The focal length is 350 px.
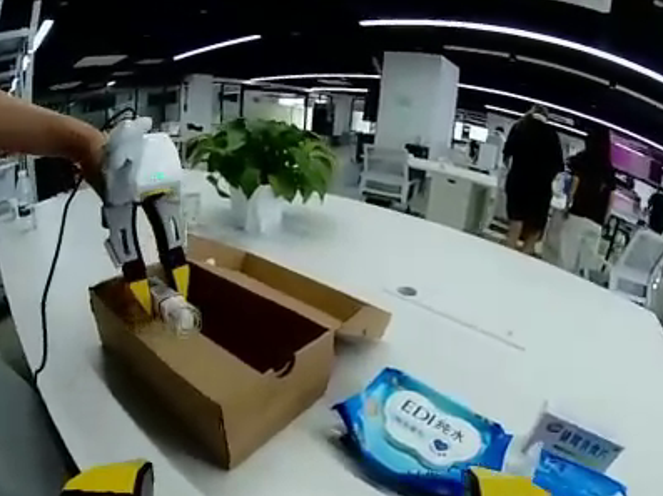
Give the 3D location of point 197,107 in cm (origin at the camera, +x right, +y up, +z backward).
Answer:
(-237.5, 267.6, -584.5)

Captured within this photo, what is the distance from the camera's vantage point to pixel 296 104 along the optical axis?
5.979 meters

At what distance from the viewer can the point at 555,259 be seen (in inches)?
97.47

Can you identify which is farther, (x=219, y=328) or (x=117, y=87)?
(x=117, y=87)

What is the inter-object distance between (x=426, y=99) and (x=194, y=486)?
19.464 ft

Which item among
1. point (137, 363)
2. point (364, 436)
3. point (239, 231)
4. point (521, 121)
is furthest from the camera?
point (521, 121)

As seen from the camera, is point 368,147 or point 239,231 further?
point 368,147

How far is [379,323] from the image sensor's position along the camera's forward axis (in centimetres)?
45.4

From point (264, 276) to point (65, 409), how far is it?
39.1 cm

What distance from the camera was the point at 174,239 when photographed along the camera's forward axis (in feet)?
1.154

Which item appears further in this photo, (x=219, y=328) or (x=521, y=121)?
(x=521, y=121)

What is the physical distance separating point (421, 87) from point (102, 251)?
18.490ft

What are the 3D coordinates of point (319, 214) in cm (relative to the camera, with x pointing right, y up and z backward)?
(-3.7, 10.8, -114.2)

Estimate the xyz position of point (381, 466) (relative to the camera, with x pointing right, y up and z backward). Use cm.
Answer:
(4.9, -19.3, -27.0)

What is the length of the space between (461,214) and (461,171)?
0.574 meters

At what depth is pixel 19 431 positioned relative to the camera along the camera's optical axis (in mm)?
206

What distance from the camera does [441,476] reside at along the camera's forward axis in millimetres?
250

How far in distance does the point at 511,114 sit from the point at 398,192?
13.000ft

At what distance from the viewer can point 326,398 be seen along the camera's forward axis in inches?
15.02

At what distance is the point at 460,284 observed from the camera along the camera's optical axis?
738mm

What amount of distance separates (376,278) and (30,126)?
25.22 inches

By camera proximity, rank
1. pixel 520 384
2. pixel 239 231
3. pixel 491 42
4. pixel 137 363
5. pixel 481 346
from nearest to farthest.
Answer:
pixel 137 363
pixel 520 384
pixel 481 346
pixel 239 231
pixel 491 42

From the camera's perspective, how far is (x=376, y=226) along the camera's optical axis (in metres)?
1.079
